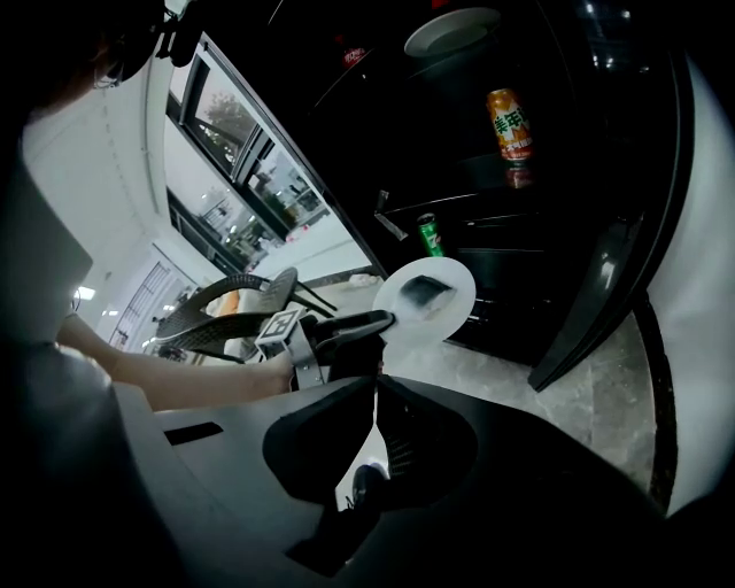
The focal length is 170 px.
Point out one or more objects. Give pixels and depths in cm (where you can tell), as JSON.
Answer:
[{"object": "fridge door", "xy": [596, 298]}, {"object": "plate", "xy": [448, 309], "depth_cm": 19.9}]

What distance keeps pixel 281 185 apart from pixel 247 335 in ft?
3.94

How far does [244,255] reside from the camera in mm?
2125

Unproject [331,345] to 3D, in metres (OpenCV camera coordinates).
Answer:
(-0.057, 0.066, 0.210)

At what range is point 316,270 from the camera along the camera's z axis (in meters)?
1.18

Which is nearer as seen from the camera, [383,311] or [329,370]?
[329,370]

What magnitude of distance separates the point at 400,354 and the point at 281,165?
4.446ft

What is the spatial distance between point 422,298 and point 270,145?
129.9cm

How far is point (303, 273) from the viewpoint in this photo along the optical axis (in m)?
1.26

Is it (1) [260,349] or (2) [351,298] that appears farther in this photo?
(2) [351,298]

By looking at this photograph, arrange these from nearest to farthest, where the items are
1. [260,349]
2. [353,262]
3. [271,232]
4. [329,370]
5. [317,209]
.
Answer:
[329,370] → [260,349] → [353,262] → [317,209] → [271,232]

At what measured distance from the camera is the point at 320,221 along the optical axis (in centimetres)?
108.5

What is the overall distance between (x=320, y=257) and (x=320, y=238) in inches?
5.86

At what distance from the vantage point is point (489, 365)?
17.01 inches

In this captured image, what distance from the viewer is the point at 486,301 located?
495mm

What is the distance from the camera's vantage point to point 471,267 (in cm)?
42.9

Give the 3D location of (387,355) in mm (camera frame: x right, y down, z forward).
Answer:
(43, 240, 645)

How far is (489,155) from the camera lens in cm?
27.3
